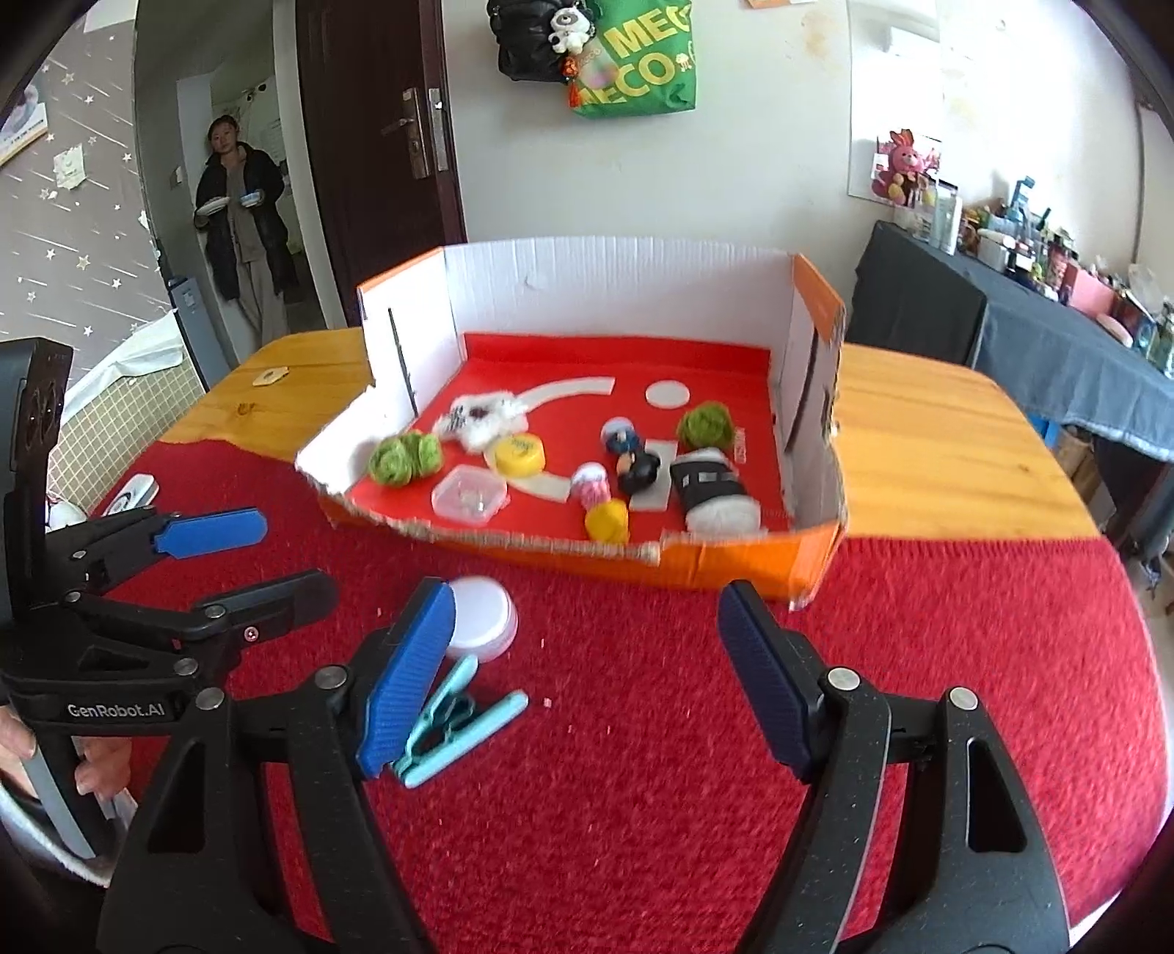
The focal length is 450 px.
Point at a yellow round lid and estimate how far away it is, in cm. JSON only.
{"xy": [519, 456], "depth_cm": 26.2}
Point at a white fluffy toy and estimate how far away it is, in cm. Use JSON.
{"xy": [481, 419], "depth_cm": 29.2}
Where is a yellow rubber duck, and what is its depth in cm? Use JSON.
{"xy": [607, 519], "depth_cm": 20.8}
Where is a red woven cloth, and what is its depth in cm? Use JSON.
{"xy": [661, 734], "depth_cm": 15.1}
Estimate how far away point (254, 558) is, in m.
0.229
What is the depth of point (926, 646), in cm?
15.7
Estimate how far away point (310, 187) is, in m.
1.287
